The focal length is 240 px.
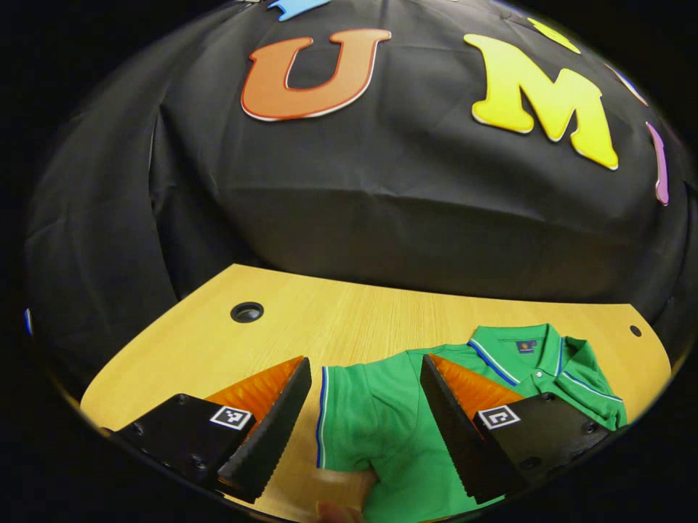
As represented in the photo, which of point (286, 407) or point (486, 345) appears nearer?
point (286, 407)

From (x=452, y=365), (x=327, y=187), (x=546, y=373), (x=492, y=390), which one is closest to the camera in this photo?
(x=492, y=390)

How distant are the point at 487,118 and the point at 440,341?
1.341ft

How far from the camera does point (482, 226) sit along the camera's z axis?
33.1 cm

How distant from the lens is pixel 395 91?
0.951ft

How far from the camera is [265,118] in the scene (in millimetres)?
352

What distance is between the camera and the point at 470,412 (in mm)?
69

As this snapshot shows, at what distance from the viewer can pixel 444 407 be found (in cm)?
8.6

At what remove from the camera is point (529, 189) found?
0.28 m

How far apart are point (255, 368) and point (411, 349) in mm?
186

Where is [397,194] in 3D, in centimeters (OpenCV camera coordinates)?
(7.5, -12.2, 35.0)

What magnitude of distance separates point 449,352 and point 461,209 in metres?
0.24

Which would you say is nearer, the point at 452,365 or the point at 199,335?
the point at 452,365

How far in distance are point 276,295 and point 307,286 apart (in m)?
0.06

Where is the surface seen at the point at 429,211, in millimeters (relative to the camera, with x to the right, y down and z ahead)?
(127, -91, 347)

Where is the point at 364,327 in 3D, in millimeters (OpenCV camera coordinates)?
(20, 103, 307)

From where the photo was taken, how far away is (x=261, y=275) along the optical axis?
424 mm

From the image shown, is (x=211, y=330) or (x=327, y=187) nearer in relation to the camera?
(x=211, y=330)

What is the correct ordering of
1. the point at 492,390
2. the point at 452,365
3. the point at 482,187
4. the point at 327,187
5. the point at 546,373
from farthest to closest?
1. the point at 327,187
2. the point at 482,187
3. the point at 546,373
4. the point at 452,365
5. the point at 492,390

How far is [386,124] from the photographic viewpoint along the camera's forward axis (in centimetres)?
31.6

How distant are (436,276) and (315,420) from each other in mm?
327

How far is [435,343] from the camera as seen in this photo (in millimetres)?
278

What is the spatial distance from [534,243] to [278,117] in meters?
0.54
